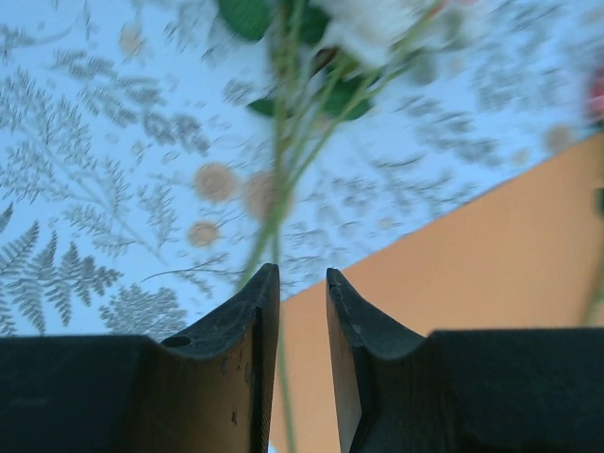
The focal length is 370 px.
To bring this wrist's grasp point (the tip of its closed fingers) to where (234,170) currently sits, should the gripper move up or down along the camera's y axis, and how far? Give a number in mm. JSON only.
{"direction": "up", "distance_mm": 60}

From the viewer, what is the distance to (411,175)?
11.75 inches

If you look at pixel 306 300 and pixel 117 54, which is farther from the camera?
pixel 306 300

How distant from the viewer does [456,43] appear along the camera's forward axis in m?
0.27

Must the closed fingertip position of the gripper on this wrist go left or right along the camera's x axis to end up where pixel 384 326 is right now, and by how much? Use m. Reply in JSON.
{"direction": "right", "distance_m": 0.019}

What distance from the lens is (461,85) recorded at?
29.4 cm

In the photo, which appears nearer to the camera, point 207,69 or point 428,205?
point 207,69

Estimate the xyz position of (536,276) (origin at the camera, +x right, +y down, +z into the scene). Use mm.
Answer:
(222, 46, 342)

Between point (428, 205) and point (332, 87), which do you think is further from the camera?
point (428, 205)

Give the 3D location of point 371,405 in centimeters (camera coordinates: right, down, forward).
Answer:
(1.1, 2.7, 5.6)

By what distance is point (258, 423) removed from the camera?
0.09 meters

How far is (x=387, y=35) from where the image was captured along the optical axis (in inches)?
9.16

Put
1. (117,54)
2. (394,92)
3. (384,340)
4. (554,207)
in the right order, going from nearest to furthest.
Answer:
1. (384,340)
2. (117,54)
3. (394,92)
4. (554,207)

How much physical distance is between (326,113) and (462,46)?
0.12 m

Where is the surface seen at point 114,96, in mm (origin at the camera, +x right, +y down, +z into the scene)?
(-123, -87, 245)

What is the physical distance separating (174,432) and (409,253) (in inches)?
11.31

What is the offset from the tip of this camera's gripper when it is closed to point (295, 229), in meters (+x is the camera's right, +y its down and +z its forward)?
(-0.003, -0.017, 0.137)

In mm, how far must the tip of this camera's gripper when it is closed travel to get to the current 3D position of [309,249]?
143

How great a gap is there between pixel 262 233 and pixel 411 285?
0.448 feet

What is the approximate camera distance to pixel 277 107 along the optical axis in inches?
10.51

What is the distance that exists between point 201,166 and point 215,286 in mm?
90

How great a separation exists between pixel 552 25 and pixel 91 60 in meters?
0.35

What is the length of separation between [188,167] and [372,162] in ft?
0.46

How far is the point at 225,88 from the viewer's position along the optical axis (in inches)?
10.16

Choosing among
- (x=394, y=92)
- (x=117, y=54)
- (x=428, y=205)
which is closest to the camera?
(x=117, y=54)

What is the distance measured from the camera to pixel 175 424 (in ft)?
0.14

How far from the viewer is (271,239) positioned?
0.931 feet
